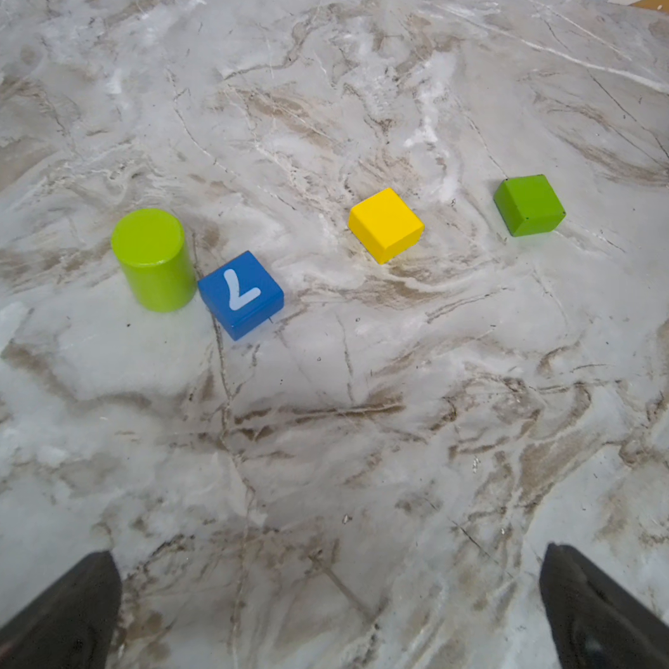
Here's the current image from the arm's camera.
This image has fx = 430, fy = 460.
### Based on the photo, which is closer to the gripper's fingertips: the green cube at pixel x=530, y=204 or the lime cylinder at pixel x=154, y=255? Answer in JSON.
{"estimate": "lime cylinder"}

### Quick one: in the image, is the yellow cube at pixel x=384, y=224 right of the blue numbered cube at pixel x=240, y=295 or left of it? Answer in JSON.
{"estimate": "right"}

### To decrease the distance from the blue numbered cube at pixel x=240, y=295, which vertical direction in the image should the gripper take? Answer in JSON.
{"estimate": "up"}

